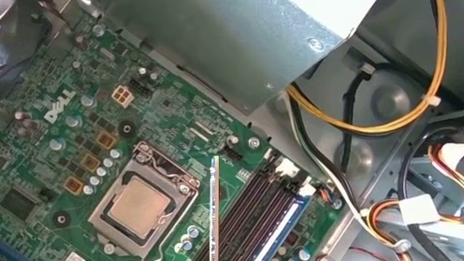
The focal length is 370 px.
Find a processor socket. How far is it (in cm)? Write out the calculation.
Location: (152, 192)
Edges: (116, 245), (172, 161)
Apparent span = √((172 − 116)² + (245 − 161)²) = 101 px
Actual span ≈ 6.7 cm
Distance = focal length × actual span ÷ apparent span = 370 × 6.7 ÷ 101 = 24.5 cm
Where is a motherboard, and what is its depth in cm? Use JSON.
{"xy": [72, 238], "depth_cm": 24.9}
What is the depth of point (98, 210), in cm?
24.7
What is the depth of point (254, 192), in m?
0.25
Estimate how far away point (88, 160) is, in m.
0.24
